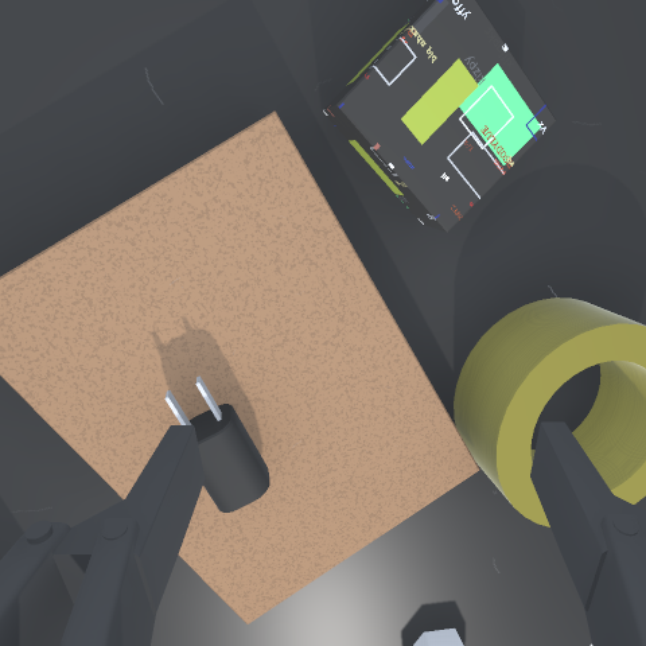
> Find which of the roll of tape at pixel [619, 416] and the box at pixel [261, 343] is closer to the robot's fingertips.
The box.
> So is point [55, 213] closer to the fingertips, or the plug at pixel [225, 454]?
The plug at pixel [225, 454].
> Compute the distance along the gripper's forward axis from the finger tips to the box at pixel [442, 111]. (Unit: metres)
0.115 meters.
